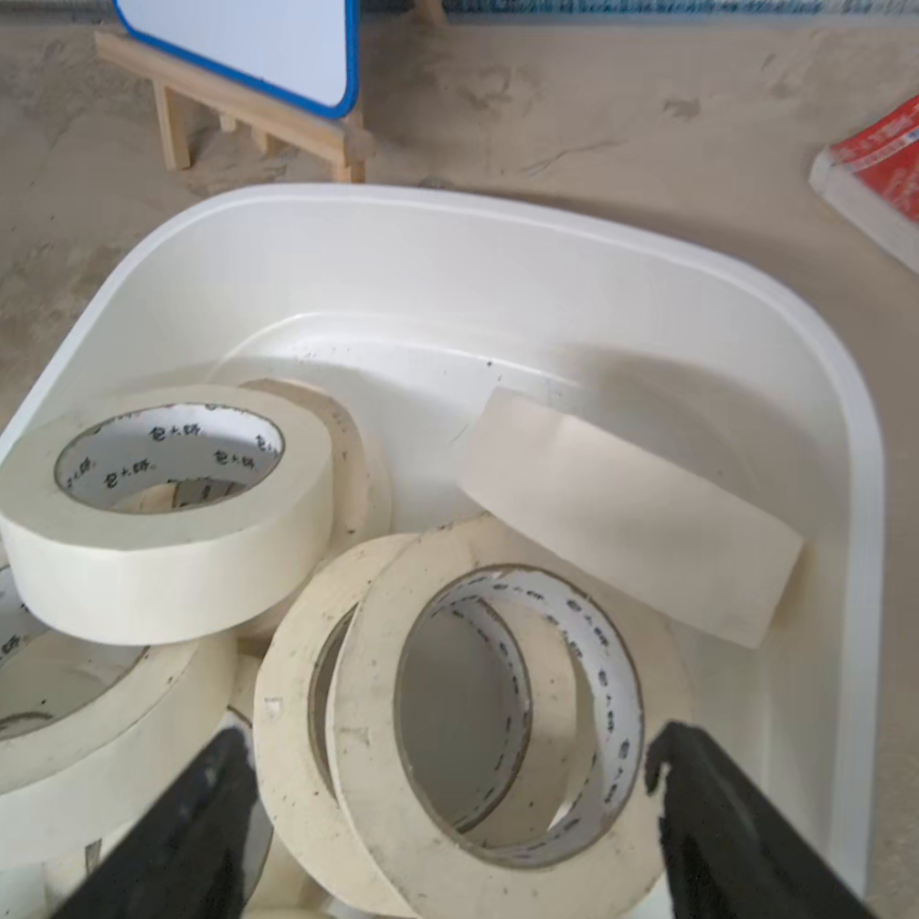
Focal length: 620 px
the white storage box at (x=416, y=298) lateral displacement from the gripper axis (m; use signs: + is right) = -0.025
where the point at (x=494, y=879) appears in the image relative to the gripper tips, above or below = below
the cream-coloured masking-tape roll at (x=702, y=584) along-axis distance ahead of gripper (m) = 0.093
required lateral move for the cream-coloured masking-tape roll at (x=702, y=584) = right
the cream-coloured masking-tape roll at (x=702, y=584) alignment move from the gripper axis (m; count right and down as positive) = 0.078, 0.046
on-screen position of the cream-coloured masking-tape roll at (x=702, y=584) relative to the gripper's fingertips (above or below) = above
